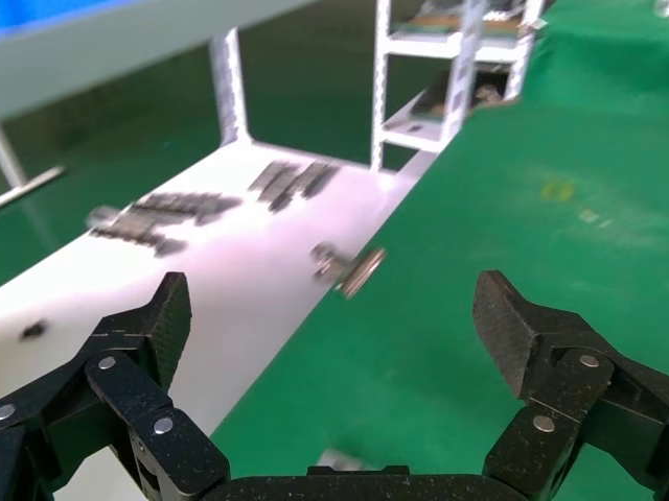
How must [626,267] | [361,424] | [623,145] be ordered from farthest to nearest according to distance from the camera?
[623,145], [626,267], [361,424]

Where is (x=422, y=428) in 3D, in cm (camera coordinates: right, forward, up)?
(6.4, 33.7, -13.1)

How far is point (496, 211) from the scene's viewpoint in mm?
554

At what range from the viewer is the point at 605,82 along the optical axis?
1.257 m

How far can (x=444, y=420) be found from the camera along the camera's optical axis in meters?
0.342

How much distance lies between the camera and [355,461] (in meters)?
0.317

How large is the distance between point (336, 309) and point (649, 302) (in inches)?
11.18

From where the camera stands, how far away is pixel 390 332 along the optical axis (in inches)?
16.24

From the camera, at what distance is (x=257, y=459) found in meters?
0.316

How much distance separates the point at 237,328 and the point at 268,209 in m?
0.278

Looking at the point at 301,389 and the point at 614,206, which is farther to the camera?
the point at 614,206

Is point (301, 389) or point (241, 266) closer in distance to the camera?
point (301, 389)

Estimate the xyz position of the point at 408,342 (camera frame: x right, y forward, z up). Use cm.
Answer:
(6.3, 40.2, -8.1)

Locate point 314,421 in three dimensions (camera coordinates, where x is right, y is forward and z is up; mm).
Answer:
(-16, 341, -129)

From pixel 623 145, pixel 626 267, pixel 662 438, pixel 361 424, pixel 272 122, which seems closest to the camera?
pixel 662 438

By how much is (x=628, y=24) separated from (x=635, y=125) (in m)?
0.684

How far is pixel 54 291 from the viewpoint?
649mm

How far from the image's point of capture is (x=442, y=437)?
331 millimetres

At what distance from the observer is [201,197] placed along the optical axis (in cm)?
83.3

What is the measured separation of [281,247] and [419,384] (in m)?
0.382

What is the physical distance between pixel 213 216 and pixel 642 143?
2.134 feet

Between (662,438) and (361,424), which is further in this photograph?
(361,424)

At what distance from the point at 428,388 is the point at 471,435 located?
0.047 m
